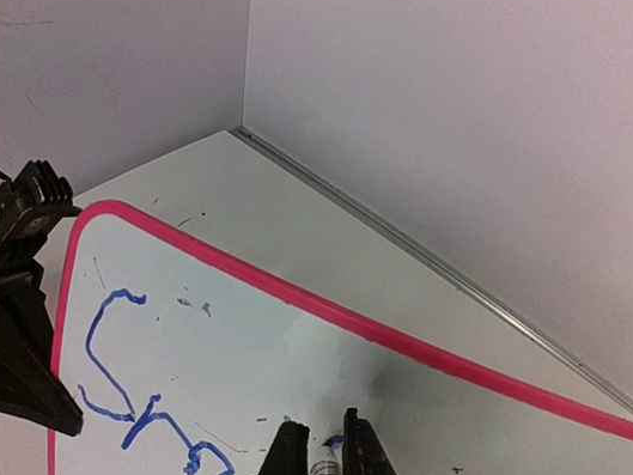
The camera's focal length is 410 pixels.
Ranking the spot at x=4, y=248 and the spot at x=542, y=60 by depth, the farther comes out as the spot at x=542, y=60.
Between the spot at x=524, y=444 and the spot at x=444, y=117, the object deeper in the scene is the spot at x=444, y=117.
The z-distance from the camera to the spot at x=89, y=250 is 16 centimetres.
For the spot at x=620, y=156 versus the spot at x=287, y=413, the deeper object is the spot at x=620, y=156.
The spot at x=287, y=413 and the spot at x=444, y=117 sit about 42 centimetres from each other.
From the spot at x=89, y=250 to the spot at x=542, y=60 it is 42 centimetres.
